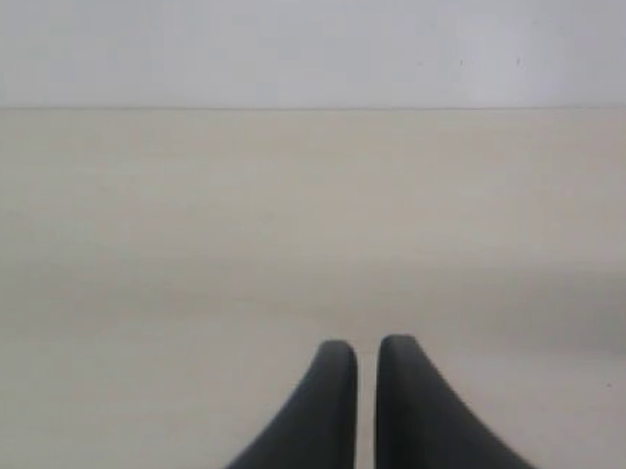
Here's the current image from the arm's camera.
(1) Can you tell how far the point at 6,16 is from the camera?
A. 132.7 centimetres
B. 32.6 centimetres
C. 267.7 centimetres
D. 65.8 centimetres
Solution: D
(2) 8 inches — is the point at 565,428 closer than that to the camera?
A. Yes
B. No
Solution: B
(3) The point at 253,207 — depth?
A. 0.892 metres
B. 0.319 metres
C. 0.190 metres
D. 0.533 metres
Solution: D
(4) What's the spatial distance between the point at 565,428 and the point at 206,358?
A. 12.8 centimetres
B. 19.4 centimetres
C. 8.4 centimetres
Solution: B
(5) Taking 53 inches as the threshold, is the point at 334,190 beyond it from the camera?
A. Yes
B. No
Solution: B
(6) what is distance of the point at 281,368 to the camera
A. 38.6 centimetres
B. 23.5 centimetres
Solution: A
